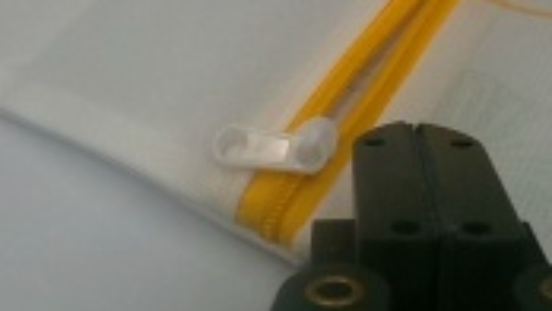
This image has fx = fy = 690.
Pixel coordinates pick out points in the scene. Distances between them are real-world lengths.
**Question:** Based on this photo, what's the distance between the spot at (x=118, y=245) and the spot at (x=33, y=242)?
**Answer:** about 18 mm

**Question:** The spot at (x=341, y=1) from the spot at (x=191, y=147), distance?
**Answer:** about 50 mm

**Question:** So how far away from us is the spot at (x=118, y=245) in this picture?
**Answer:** about 139 mm

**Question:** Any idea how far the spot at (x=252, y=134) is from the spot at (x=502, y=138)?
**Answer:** about 50 mm

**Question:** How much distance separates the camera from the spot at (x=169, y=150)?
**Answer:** about 143 mm

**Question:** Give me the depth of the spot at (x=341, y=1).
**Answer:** about 161 mm

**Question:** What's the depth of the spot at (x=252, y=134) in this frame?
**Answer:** about 136 mm

